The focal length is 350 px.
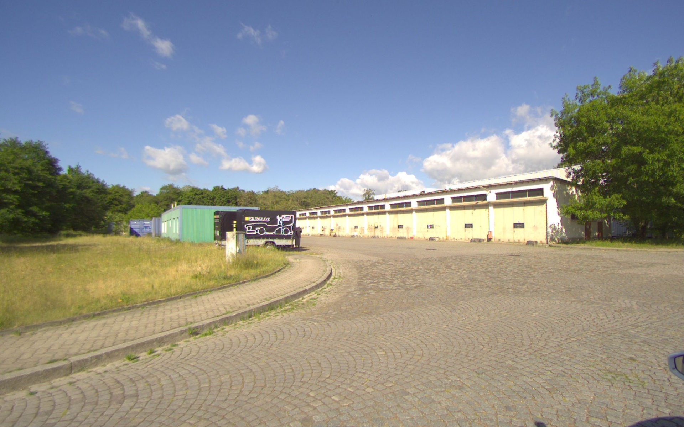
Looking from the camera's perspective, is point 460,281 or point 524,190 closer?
point 460,281

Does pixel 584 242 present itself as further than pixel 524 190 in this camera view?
No

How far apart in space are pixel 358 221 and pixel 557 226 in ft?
105

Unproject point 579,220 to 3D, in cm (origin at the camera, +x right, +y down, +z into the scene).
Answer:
(1856, 31, 2776)

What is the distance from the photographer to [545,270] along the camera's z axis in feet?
37.4

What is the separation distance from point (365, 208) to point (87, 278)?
160ft

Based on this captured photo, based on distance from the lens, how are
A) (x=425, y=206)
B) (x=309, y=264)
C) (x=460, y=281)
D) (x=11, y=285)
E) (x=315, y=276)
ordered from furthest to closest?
1. (x=425, y=206)
2. (x=309, y=264)
3. (x=315, y=276)
4. (x=460, y=281)
5. (x=11, y=285)

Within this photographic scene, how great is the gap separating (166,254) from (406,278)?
8.14 m

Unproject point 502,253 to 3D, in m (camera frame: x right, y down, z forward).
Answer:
(8.34, 1.92, 18.50)

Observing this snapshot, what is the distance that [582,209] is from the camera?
87.6 feet

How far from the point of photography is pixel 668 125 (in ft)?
71.2

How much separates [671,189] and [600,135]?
17.7 feet

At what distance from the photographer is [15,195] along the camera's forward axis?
36.0 meters

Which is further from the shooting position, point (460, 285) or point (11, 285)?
point (460, 285)

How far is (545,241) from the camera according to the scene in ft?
101

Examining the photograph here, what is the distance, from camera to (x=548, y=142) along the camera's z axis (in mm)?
30920

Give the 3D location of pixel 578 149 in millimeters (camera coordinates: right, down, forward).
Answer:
(17673, -4857, 26545)

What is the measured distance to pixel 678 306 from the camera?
21.2 ft

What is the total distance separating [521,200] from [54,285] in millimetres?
34371

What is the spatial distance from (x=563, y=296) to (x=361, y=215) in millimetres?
50477

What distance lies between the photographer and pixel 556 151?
101 feet

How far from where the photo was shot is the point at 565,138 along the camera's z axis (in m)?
29.6

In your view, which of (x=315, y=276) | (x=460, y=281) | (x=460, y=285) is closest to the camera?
(x=460, y=285)
